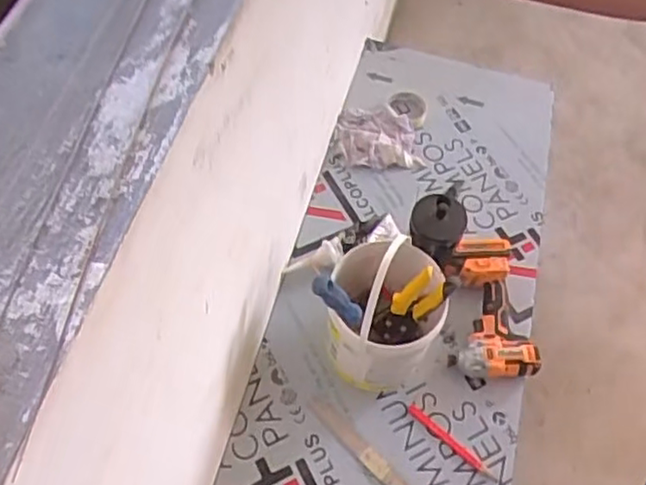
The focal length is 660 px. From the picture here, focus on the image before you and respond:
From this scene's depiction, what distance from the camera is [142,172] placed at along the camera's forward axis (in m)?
0.483

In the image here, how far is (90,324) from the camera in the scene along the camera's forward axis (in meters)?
0.424

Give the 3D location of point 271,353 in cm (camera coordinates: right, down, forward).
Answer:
(-8.7, 18.7, 111.7)

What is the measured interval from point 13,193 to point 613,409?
1.362 metres

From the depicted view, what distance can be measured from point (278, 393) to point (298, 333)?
0.358 ft

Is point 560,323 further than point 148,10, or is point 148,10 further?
point 560,323

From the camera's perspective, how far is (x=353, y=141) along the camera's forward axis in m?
1.373

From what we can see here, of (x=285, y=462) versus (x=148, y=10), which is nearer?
(x=148, y=10)

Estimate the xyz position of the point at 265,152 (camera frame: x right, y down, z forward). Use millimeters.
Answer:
(-88, -138, 1011)

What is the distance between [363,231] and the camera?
4.027ft

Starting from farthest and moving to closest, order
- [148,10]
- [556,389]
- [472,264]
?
1. [556,389]
2. [472,264]
3. [148,10]

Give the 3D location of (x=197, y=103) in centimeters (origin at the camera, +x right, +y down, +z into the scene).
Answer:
(-10.1, -11.1, 53.0)

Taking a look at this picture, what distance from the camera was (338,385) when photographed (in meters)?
1.111

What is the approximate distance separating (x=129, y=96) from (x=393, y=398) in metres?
0.726

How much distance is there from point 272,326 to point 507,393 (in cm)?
40.4

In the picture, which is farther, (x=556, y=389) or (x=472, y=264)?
(x=556, y=389)

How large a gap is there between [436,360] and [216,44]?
0.707 meters

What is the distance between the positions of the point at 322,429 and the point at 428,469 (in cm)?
17.5

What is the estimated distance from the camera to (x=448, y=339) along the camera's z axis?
113.5cm

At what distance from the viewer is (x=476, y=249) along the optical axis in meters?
1.131

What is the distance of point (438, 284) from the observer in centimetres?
94.6

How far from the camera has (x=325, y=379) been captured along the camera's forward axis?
44.05 inches

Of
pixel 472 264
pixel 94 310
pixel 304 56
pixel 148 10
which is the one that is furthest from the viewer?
pixel 472 264
